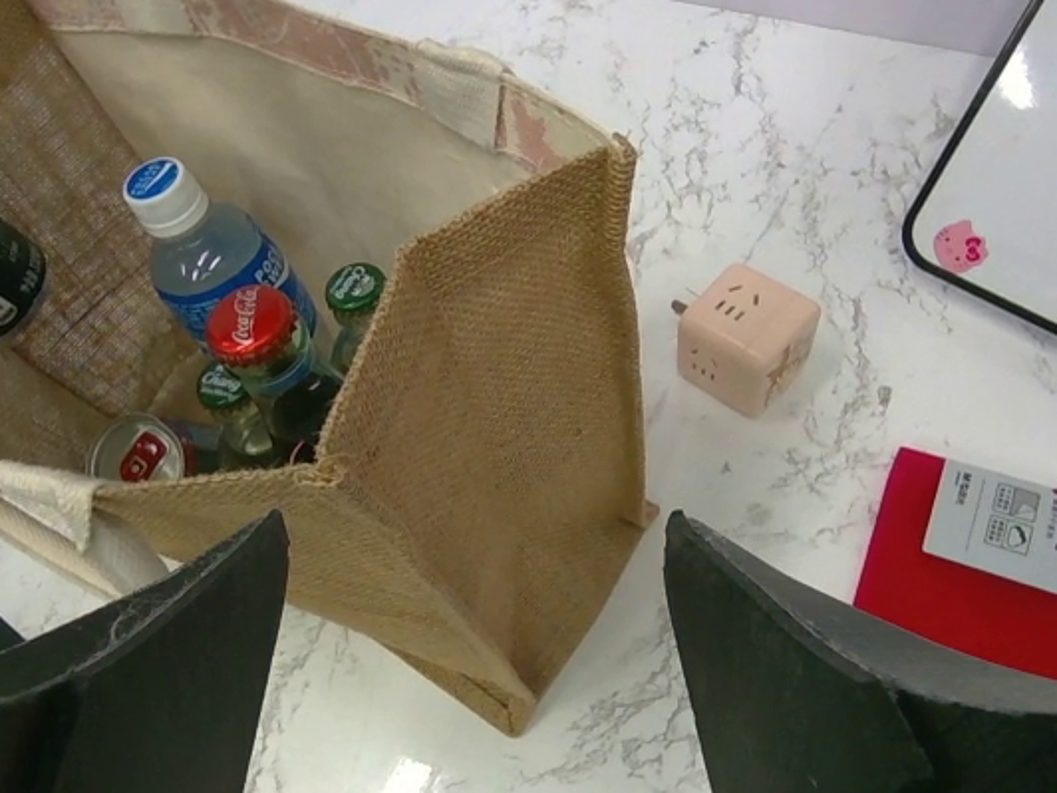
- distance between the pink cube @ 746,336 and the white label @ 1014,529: 16.0 centimetres
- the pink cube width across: 7.4 centimetres
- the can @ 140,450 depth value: 35.5 centimetres
